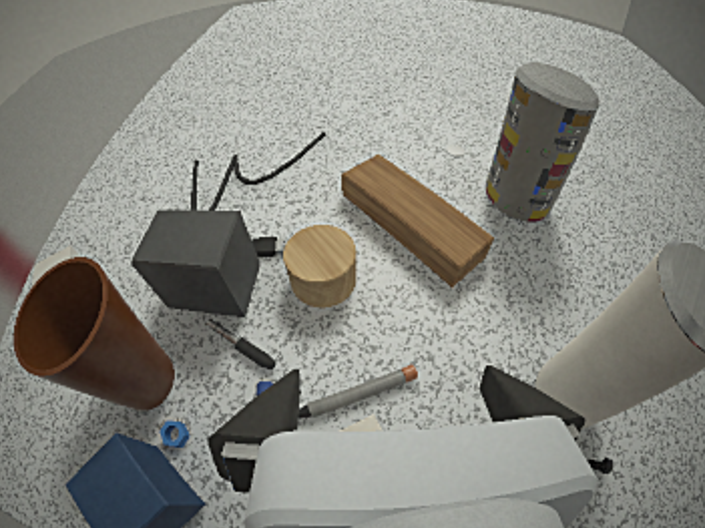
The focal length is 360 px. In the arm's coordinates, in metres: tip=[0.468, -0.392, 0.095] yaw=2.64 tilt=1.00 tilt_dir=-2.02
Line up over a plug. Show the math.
Plug: pixel (244, 346)
Where the gripper would land if it went straight down: (383, 415)
Offset right in the image ~ -0.088 m
Offset up in the image ~ 0.042 m
Image right, in the arm's axes = (cos(yaw), sin(yaw)) = (cos(2.64), sin(2.64)) = (-0.877, 0.481)
Image up, in the arm's axes = (-sin(yaw), cos(yaw)) = (-0.481, -0.877)
Move = offset right * image right + offset up * image up = -0.088 * (-0.877, 0.481) + 0.042 * (-0.481, -0.877) = (0.057, -0.079) m
Target = tip + move = (0.468, -0.392) + (0.057, -0.079) = (0.525, -0.471) m
Distance to move = sqrt(0.057**2 + (-0.079)**2) = 0.097 m
Lined up before the move (within 0.02 m)? 0.097 >= 0.02, so no
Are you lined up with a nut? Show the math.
Nut: pixel (167, 434)
Where the gripper would land if it went straight down: (383, 415)
Offset right in the image ~ -0.135 m
Offset up in the image ~ -0.020 m
Image right, in the arm's axes = (cos(yaw), sin(yaw)) = (cos(2.64), sin(2.64)) = (-0.877, 0.481)
Image up, in the arm's axes = (-sin(yaw), cos(yaw)) = (-0.481, -0.877)
Move = offset right * image right + offset up * image up = -0.135 * (-0.877, 0.481) + (-0.020) * (-0.481, -0.877) = (0.128, -0.047) m
Target = tip + move = (0.468, -0.392) + (0.128, -0.047) = (0.596, -0.439) m
Distance to move = sqrt(0.128**2 + (-0.047)**2) = 0.136 m
Lined up (within 0.02 m)? 0.136 >= 0.02, so no
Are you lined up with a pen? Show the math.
Pen: pixel (358, 392)
Where the gripper would land if it went straight down: (383, 415)
Offset right in the image ~ -0.015 m
Offset up in the image ~ 0.012 m
Image right, in the arm's axes = (cos(yaw), sin(yaw)) = (cos(2.64), sin(2.64)) = (-0.877, 0.481)
Image up, in the arm's axes = (-sin(yaw), cos(yaw)) = (-0.481, -0.877)
Move = offset right * image right + offset up * image up = -0.015 * (-0.877, 0.481) + 0.012 * (-0.481, -0.877) = (0.007, -0.018) m
Target = tip + move = (0.468, -0.392) + (0.007, -0.018) = (0.475, -0.410) m
Distance to move = sqrt(0.007**2 + (-0.018)**2) = 0.019 m
Lined up (within 0.02 m)? 0.019 < 0.02, so yes
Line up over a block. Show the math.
Block: pixel (199, 261)
Where the gripper would land if it went straight down: (383, 415)
Offset right in the image ~ -0.104 m
Offset up in the image ~ 0.072 m
Image right, in the arm's axes = (cos(yaw), sin(yaw)) = (cos(2.64), sin(2.64)) = (-0.877, 0.481)
Image up, in the arm's axes = (-sin(yaw), cos(yaw)) = (-0.481, -0.877)
Move = offset right * image right + offset up * image up = -0.104 * (-0.877, 0.481) + 0.072 * (-0.481, -0.877) = (0.057, -0.113) m
Target = tip + move = (0.468, -0.392) + (0.057, -0.113) = (0.525, -0.505) m
Distance to move = sqrt(0.057**2 + (-0.113)**2) = 0.127 m
Lined up before the move (within 0.02 m)? 0.127 >= 0.02, so no
